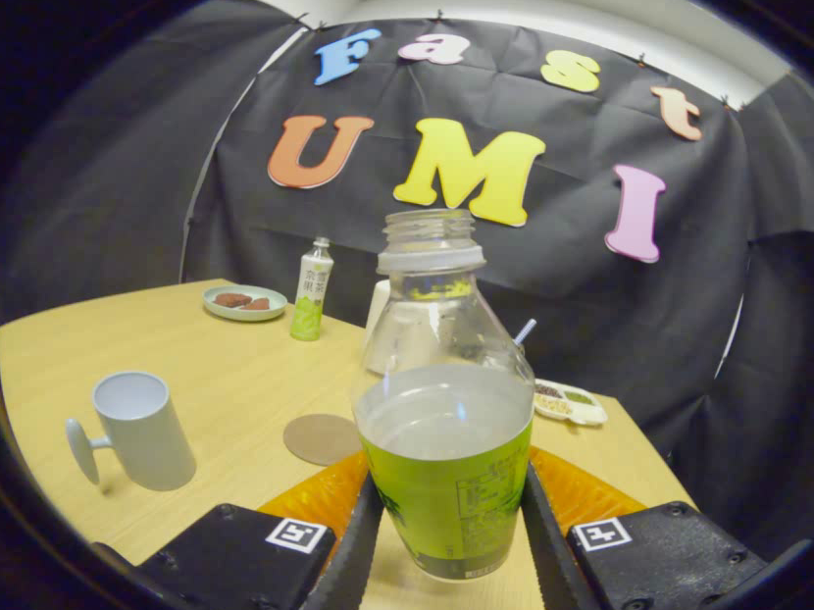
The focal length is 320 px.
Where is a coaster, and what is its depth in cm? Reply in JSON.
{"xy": [321, 435], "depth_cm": 30.7}
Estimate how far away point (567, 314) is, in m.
0.726
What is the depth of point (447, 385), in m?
0.094
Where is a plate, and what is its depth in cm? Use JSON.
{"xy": [246, 315], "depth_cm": 56.8}
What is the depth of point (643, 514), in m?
0.066
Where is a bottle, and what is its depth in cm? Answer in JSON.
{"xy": [442, 381], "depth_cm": 9.5}
